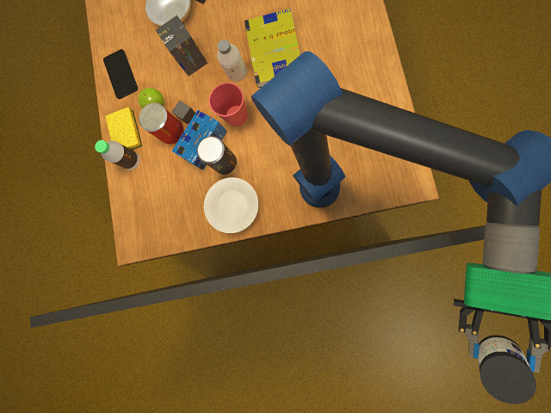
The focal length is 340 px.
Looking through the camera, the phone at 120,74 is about 98 cm away.
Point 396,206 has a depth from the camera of 83 cm.
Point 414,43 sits 165 cm from the camera.
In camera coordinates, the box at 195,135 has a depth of 86 cm.
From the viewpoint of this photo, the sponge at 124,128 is 94 cm away.
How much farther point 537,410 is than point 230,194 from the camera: 48 cm.
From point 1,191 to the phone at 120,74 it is 142 cm.
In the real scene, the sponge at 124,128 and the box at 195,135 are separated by 23 cm, point to point.
